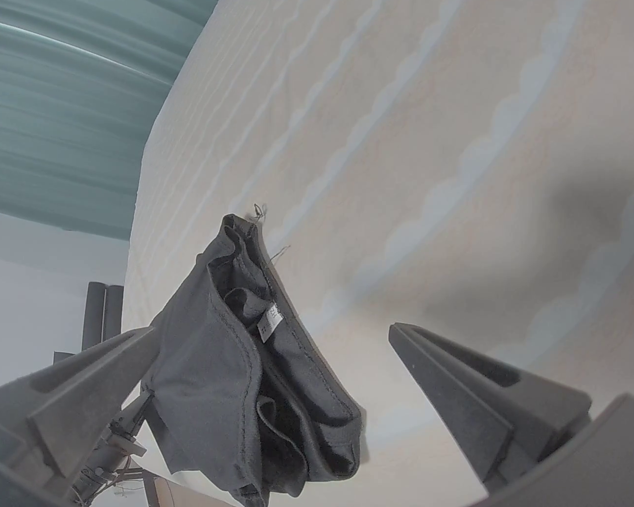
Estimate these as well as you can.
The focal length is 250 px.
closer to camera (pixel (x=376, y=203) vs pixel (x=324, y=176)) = Pixel (x=376, y=203).
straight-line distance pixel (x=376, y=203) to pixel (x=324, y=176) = 5.0 centimetres.
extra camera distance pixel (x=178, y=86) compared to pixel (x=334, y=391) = 63.2 centimetres.
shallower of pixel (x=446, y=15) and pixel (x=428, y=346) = Pixel (x=428, y=346).
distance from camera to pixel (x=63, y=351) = 134.5 centimetres.
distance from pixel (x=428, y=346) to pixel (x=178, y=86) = 114.5 centimetres.
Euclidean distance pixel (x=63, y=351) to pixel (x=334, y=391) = 237.2 centimetres.
